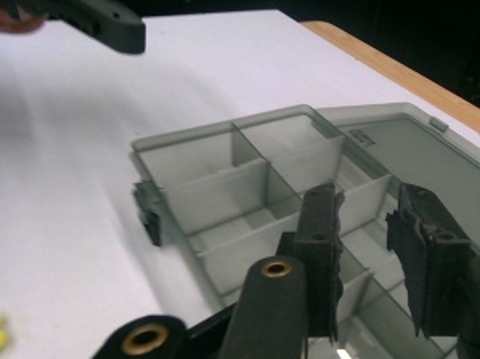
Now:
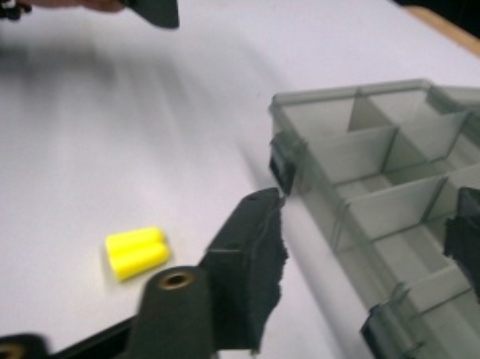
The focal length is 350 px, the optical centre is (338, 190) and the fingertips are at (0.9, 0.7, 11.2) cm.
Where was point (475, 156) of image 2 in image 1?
[360, 176]
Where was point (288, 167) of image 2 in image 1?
[150, 218]
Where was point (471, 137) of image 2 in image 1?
[352, 158]
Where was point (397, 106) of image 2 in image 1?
[277, 135]
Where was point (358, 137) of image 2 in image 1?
[229, 175]
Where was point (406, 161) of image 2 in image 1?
[282, 193]
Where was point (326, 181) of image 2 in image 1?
[181, 232]
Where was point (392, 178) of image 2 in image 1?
[274, 211]
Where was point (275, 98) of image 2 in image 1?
[134, 144]
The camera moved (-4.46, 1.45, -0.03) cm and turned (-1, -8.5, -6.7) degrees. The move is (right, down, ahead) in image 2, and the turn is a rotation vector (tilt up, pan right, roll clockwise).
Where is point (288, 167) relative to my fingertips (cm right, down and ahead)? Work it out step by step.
Match in image 1: (150, 218)
Lens distortion: small
Without the rotation = (150, 218) rotated by (1, 8.5, 6.7) degrees = (211, 192)
Disparity in x = 211 − 288 = -77 px
Pixels from centre = 211 − 338 = -127 px
Depth = (focal length × move right − pixels from centre × move ahead) ÷ disparity = (350 × (-4.46) − (-127) × (-0.03)) ÷ (-77) = (-1561 − 3.81) ÷ (-77) = -1564.81 ÷ (-77) = 20.3 cm
Right of the camera = (x − centre x) × depth ÷ focal length = (288 − 338) × 20.3 ÷ 350 = -2.9 cm
Down from the camera = (y − centre y) × depth ÷ focal length = (167 − 190) × 20.3 ÷ 350 = -1.3 cm
From the fingertips = (right, down, depth) − fingertips = (-2.9, -1.3, 20.3) − (0.9, 0.7, 11.2) = (-3.8, -2.0, 9.1) cm
Is that point where the fingertips would close? no
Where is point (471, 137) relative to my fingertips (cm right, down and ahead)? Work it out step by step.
Match in image 1: (352, 158)
Lens distortion: small
Without the rotation = (352, 158) rotated by (1, 8.5, 6.7) degrees = (409, 156)
Disparity in x = 409 − 471 = -62 px
Pixels from centre = 409 − 338 = 71 px
Depth = (focal length × move right − pixels from centre × move ahead) ÷ disparity = (350 × (-4.46) − 71 × (-0.03)) ÷ (-62) = (-1561 − (-2.13)) ÷ (-62) = -1558.87 ÷ (-62) = 25.1 cm
Right of the camera = (x − centre x) × depth ÷ focal length = (471 − 338) × 25.1 ÷ 350 = 9.5 cm
Down from the camera = (y − centre y) × depth ÷ focal length = (137 − 190) × 25.1 ÷ 350 = -3.8 cm
From the fingertips = (right, down, depth) − fingertips = (9.5, -3.8, 25.1) − (0.9, 0.7, 11.2) = (8.6, -4.5, 13.9) cm
Is that point where the fingertips would close? no
